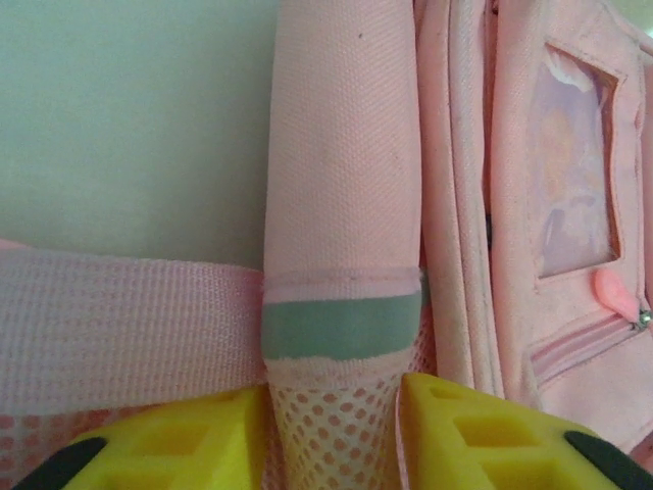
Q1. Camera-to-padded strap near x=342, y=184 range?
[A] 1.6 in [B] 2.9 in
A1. B

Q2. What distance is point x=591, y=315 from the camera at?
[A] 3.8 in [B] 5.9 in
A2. B

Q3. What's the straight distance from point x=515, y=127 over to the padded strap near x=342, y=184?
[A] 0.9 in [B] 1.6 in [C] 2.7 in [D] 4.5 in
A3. C

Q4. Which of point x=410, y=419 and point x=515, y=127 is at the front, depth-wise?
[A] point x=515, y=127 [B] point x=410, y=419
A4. B

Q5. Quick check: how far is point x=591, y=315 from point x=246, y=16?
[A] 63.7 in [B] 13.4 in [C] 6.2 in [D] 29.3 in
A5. C

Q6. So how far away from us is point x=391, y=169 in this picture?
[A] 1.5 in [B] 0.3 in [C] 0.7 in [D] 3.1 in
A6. D

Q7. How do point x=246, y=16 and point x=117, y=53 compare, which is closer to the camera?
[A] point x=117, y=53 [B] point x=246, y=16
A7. A

